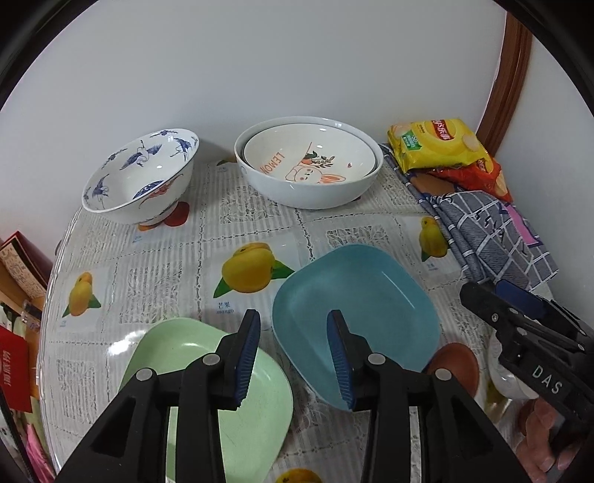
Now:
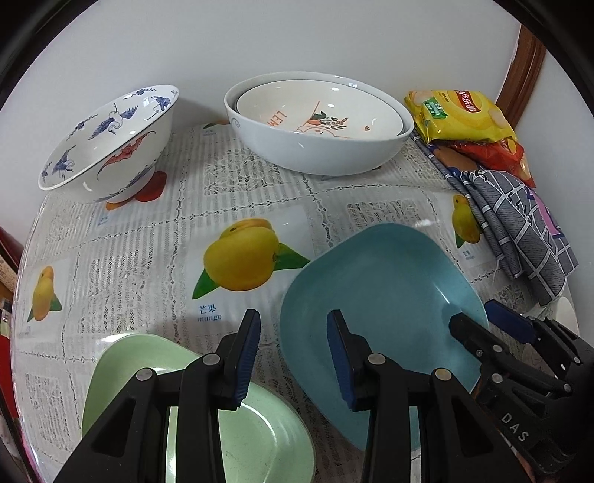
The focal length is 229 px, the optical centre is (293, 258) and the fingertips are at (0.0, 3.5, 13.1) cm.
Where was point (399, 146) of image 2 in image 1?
[370, 182]
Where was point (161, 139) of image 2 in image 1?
[186, 179]
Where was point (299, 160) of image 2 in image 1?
[291, 198]
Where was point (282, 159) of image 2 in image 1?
[279, 198]
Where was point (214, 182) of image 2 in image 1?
[227, 213]
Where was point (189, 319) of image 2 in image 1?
[210, 312]
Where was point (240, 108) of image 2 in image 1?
[247, 153]
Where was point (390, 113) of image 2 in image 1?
[367, 151]
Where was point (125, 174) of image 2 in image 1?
[160, 205]
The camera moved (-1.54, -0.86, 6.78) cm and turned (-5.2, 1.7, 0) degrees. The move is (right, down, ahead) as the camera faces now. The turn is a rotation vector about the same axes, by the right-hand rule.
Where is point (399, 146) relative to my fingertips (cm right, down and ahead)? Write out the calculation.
In image 1: (370, 182)
Lens distortion: too large to triangulate
Depth ≈ 17.1 cm
Right of the camera ≈ 9.5 cm
Down from the camera ≈ -10.0 cm
From the fingertips = (right, down, depth) − fingertips = (9.5, -10.0, 17.1) − (0.0, 3.5, 13.1) = (9.5, -13.5, 4.0) cm
Between the fingers? no
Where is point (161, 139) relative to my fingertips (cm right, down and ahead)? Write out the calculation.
In image 1: (186, 179)
Lens distortion: too large to triangulate
Depth ≈ 16.5 cm
Right of the camera ≈ -12.2 cm
Down from the camera ≈ -11.0 cm
From the fingertips = (right, down, depth) − fingertips = (-12.2, -11.0, 16.5) − (0.0, 3.5, 13.1) = (-12.2, -14.5, 3.4) cm
Between the fingers? no
